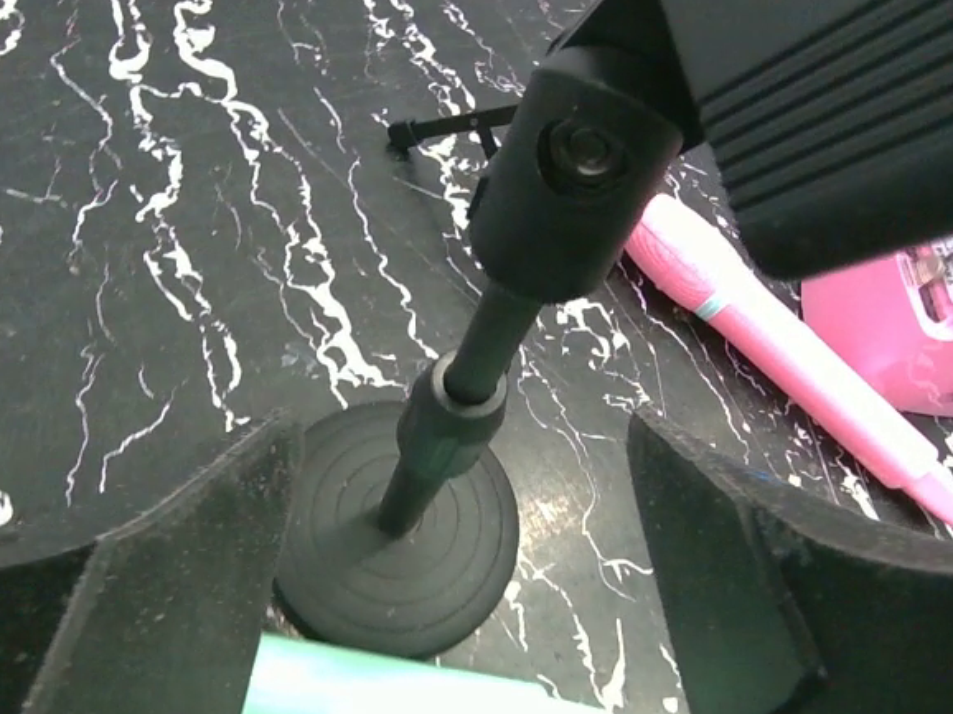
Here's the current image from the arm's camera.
### Where's the mint microphone seen at column 404, row 701 relative to the claw, left or right?
left

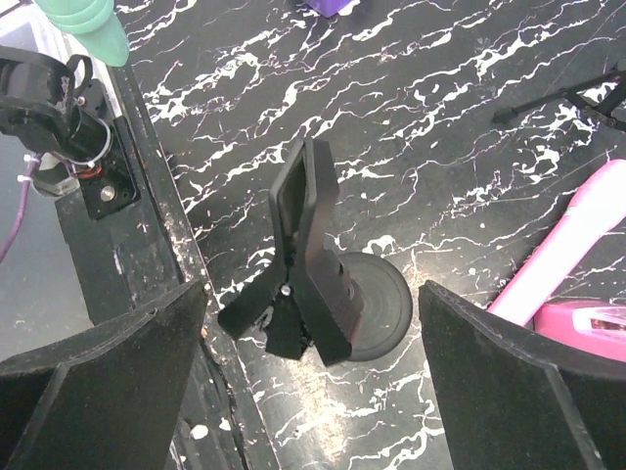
### Where's the pink wedge block seen at column 587, row 323 relative to the claw, left or right?
right

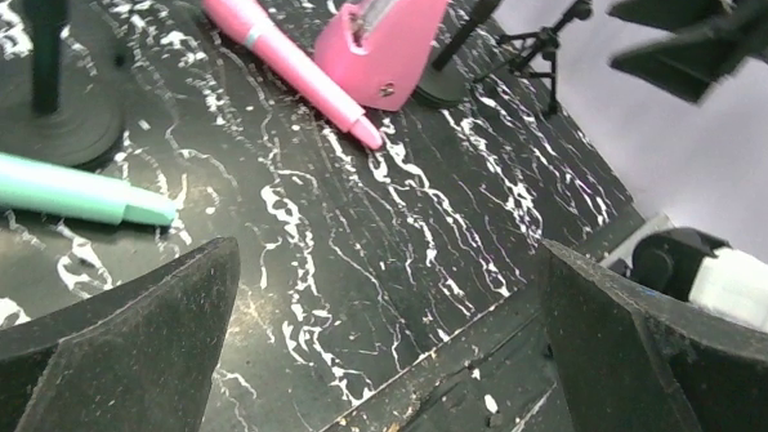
### Where's the green microphone relative to the claw, left or right?
left

